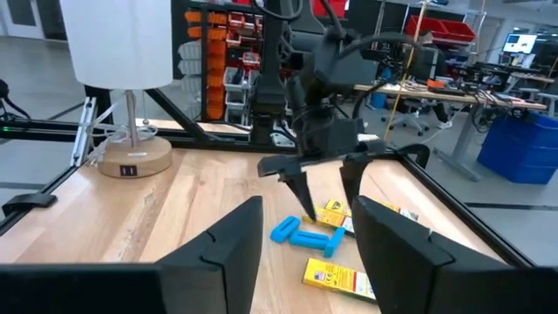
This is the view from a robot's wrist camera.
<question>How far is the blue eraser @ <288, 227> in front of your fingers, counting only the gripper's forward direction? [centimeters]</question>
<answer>27.1</answer>
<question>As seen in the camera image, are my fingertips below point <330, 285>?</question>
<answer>no</answer>
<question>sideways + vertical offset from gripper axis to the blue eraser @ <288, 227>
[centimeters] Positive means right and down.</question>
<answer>0.1, 19.3</answer>
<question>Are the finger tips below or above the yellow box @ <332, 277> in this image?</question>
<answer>above</answer>
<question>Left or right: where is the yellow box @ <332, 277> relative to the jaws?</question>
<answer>right</answer>
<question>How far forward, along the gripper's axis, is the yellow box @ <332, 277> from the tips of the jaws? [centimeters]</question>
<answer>18.4</answer>
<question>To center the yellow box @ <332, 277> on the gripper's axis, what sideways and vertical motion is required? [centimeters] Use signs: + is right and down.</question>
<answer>5.5, 21.0</answer>
